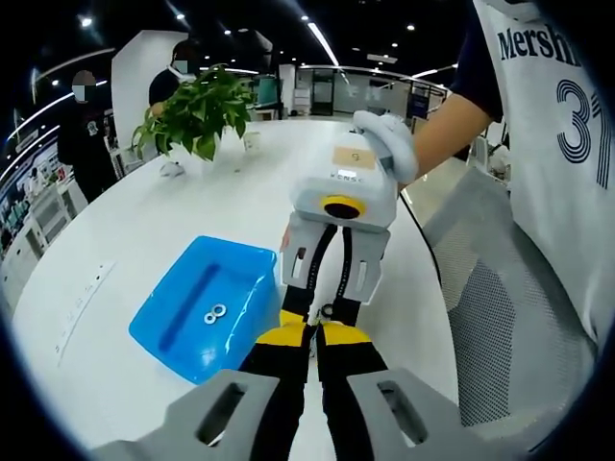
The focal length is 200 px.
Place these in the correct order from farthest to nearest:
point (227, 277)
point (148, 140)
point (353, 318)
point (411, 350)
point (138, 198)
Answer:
point (138, 198) → point (148, 140) → point (227, 277) → point (411, 350) → point (353, 318)

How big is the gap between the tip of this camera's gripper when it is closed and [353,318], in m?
0.05

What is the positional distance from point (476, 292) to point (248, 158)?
73.8cm

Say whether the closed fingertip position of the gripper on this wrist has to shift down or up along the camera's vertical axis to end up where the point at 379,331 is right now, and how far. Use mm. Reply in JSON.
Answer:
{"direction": "down", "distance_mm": 57}

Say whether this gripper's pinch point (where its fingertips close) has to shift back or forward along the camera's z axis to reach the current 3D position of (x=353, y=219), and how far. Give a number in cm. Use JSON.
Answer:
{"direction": "forward", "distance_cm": 2.1}

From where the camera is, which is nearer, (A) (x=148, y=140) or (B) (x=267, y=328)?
(B) (x=267, y=328)

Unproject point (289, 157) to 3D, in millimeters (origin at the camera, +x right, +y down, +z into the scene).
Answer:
(-76, -262, 675)

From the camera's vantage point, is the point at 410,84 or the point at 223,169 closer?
the point at 223,169

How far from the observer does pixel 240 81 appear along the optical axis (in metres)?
0.46

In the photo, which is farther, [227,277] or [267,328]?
[227,277]

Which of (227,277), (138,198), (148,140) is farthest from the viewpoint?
(138,198)

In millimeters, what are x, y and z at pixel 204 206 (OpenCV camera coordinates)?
(-242, -56, 411)

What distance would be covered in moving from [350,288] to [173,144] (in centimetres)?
66.2

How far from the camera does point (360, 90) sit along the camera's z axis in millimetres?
5083

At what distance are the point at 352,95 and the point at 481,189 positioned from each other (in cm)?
661.1

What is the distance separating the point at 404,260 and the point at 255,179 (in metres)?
0.42

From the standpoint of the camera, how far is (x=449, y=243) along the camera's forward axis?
1.018 ft

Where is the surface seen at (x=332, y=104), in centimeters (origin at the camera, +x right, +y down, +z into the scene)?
(66.3, -408.6, 556.0)

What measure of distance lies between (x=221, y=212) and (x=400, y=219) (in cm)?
36.9

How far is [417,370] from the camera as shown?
6.30 inches

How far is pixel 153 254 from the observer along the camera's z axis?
0.936ft

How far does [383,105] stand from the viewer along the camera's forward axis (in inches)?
202.24

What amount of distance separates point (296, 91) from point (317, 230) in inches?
274.16

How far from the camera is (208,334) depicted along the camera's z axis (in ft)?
0.62

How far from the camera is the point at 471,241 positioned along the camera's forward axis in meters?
0.27

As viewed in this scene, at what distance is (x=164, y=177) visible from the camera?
0.58 metres

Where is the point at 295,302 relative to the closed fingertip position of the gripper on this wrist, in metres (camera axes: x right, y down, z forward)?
(-0.017, 0.000, 0.044)
